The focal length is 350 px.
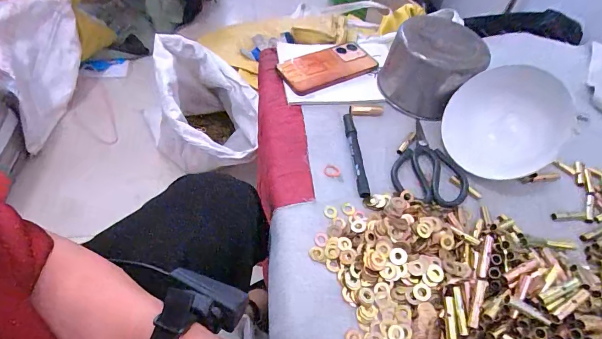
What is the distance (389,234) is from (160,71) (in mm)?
538

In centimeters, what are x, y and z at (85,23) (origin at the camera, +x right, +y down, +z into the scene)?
(-66.3, -44.9, 107.0)

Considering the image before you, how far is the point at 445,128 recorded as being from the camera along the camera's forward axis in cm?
49.4

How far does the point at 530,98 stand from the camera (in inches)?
17.62

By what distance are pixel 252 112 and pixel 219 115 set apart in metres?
0.28

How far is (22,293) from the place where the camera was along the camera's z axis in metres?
0.25

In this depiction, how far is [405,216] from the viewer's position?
0.39 meters

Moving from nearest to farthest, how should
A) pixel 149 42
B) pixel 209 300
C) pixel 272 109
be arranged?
pixel 209 300, pixel 272 109, pixel 149 42

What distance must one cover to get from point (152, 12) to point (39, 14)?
12.80 inches

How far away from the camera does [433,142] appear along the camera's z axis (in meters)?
0.50

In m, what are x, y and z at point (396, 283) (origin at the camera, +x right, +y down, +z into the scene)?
(0.096, 0.115, 0.351)

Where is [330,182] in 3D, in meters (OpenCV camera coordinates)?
(0.036, 0.016, 0.432)

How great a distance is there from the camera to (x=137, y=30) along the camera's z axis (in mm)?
1105

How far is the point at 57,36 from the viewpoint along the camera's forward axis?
2.889ft

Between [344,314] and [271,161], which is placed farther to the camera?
[271,161]

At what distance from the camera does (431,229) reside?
1.240 ft

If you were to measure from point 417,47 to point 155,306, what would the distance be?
42.4 cm

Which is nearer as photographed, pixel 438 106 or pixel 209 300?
pixel 209 300

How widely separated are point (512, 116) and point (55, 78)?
1063 millimetres

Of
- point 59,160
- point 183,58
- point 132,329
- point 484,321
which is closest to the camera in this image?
point 132,329

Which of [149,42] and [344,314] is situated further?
[149,42]

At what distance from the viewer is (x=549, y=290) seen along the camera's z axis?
12.85 inches

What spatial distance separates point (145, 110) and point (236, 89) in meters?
0.41
